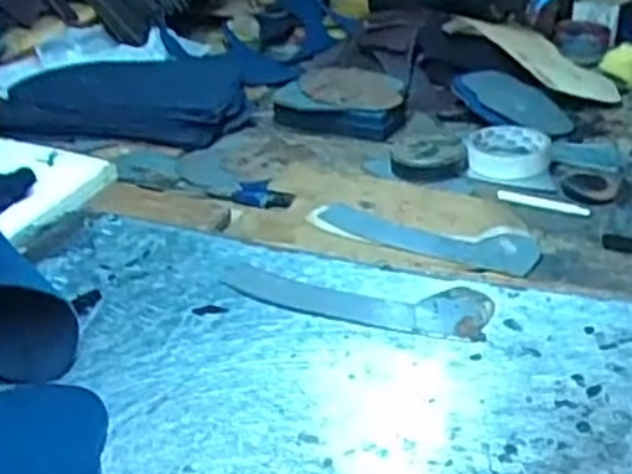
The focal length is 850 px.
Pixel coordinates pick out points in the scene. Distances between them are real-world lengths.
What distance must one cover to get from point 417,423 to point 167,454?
15.8 centimetres

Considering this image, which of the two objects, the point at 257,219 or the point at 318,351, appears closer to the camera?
the point at 318,351

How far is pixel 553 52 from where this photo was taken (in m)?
1.13

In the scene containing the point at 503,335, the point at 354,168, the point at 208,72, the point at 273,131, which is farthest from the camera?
the point at 208,72

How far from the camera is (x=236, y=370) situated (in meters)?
0.59

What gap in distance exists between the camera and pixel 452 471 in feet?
1.62

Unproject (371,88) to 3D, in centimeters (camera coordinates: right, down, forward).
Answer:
(6.8, -18.0, 104.3)

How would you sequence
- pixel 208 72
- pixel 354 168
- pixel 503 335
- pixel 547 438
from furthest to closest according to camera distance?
pixel 208 72
pixel 354 168
pixel 503 335
pixel 547 438

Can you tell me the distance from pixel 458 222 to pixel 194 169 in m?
0.31

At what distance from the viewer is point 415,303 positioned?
644mm

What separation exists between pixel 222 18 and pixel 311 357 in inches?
33.12

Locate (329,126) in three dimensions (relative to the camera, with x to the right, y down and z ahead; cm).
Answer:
(1.6, -13.0, 100.8)

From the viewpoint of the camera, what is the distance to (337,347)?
60.8cm

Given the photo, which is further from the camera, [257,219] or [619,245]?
[257,219]

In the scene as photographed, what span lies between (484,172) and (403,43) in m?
0.33

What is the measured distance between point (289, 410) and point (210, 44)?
843 millimetres

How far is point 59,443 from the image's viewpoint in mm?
552

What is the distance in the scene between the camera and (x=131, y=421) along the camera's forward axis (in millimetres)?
559

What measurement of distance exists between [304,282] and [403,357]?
125 mm

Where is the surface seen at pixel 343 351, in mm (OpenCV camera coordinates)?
(20, 82, 602)

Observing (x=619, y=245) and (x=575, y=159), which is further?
(x=575, y=159)

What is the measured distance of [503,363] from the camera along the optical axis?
1.876ft

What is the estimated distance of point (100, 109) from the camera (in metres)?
0.99
